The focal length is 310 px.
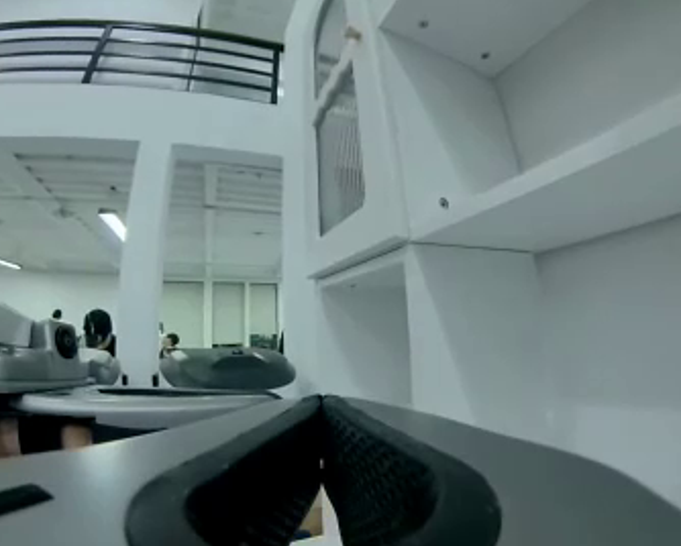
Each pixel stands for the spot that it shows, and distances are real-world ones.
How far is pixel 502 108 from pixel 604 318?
35.7 cm

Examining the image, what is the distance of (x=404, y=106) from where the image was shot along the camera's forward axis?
34.3 centimetres

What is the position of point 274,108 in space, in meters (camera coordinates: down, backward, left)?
(-1.221, -2.074, 0.489)

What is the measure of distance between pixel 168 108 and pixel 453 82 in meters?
2.061

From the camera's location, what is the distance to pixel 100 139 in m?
1.559

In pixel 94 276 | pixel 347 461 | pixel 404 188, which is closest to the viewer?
pixel 347 461

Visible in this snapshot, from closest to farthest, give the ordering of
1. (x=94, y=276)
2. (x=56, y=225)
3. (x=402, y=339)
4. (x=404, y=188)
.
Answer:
1. (x=404, y=188)
2. (x=402, y=339)
3. (x=56, y=225)
4. (x=94, y=276)

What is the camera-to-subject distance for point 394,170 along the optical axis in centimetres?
31.9

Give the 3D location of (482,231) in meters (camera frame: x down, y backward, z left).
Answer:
(-0.039, -0.281, -0.137)

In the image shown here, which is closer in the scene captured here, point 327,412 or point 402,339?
point 327,412

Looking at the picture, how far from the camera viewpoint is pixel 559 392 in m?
0.363

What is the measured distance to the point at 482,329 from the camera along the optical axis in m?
0.332

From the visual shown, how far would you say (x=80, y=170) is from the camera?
2.127m

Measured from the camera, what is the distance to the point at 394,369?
58.4cm

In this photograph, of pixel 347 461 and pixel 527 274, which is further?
pixel 527 274

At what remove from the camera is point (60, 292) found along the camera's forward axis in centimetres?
379.0

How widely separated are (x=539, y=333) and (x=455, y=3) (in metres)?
0.458

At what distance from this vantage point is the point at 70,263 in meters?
3.822

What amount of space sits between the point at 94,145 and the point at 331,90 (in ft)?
6.752

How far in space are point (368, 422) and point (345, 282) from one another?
39.4cm

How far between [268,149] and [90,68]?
1.624 metres

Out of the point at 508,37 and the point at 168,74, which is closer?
the point at 508,37

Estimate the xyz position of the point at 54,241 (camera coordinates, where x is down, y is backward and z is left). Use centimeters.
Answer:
(-36.9, -323.8, 390.2)
